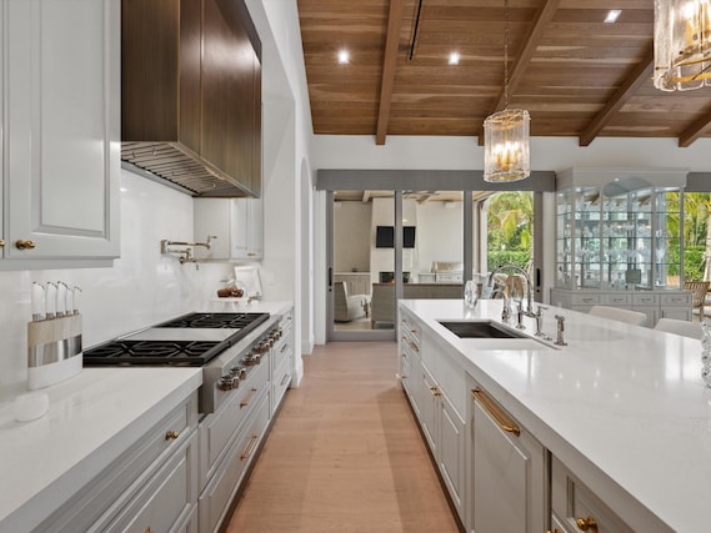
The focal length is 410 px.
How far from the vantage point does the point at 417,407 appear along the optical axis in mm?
2785

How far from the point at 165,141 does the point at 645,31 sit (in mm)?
5328

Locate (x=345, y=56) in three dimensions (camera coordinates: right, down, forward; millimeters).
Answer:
(-116, -2409, 4651)

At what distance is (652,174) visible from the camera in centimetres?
551

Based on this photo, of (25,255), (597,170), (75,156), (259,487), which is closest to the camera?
(25,255)

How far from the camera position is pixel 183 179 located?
7.50 feet

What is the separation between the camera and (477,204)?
6203 millimetres

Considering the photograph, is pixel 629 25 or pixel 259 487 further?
pixel 629 25

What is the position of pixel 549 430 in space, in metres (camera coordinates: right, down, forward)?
(0.45, 0.38, 0.94)

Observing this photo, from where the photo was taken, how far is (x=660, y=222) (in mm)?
5498

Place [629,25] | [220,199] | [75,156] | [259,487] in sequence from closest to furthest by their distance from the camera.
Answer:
[75,156] → [259,487] → [220,199] → [629,25]

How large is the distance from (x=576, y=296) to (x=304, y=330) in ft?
12.0

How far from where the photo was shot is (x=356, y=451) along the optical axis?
2584 millimetres

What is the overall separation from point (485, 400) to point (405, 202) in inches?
194

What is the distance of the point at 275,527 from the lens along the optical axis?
6.16 feet

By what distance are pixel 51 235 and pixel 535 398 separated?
1.33 metres

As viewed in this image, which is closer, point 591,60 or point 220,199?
point 220,199

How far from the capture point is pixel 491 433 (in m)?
1.36

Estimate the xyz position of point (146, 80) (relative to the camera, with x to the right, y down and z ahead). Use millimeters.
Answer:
(-745, -665, 1441)

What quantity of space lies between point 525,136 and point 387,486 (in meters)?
2.58

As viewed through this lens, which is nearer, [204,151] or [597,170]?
[204,151]

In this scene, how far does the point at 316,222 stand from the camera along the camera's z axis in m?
5.88

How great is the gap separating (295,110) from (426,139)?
2527 millimetres
